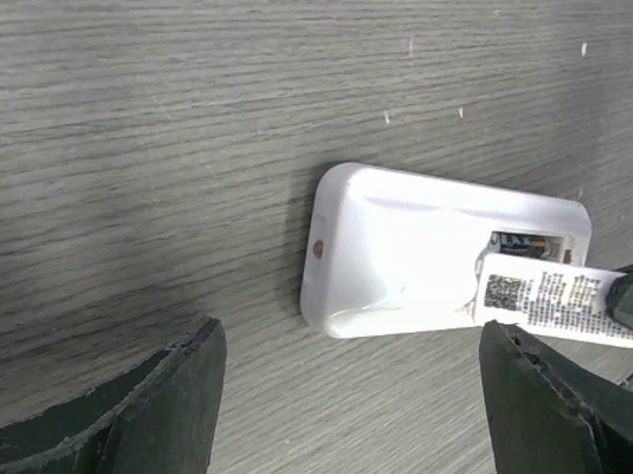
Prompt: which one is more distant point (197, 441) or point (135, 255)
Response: point (135, 255)

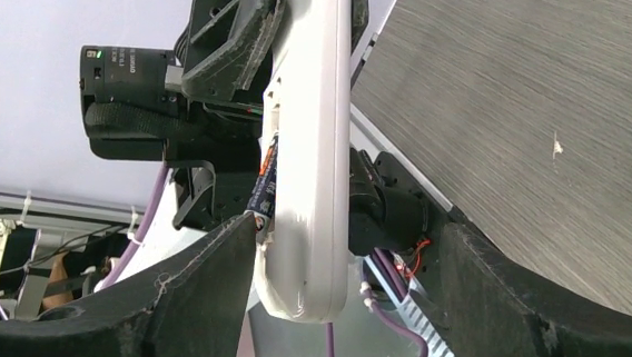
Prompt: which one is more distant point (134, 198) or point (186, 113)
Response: point (134, 198)

